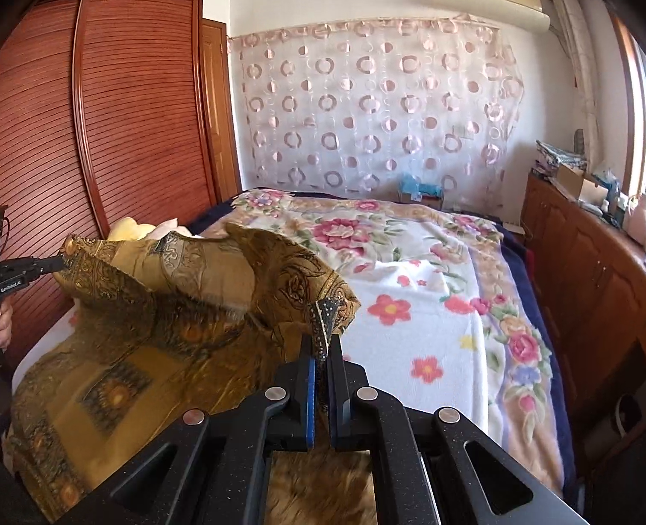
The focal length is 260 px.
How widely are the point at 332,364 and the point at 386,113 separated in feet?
6.41

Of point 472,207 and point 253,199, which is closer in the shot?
point 253,199

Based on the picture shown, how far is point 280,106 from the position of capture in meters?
1.83

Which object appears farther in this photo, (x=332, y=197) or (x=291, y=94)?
(x=291, y=94)

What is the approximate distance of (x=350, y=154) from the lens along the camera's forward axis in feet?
6.17

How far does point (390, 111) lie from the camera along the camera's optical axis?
5.328 ft

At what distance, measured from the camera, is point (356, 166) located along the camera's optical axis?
1.91m

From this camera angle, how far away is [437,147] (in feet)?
5.36

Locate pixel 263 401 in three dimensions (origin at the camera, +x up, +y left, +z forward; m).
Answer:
(-0.045, 0.019, 0.076)

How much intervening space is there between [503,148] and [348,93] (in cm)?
118.2

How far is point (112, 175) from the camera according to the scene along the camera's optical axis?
74.0cm

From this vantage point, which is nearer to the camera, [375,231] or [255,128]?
[375,231]

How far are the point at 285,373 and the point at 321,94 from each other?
2.07 metres

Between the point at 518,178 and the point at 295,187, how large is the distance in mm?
1807

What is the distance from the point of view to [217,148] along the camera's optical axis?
192.0 cm

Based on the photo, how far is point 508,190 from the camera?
1.56m

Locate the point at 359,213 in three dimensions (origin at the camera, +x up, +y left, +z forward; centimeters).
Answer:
(22.4, -16.6, 118.7)
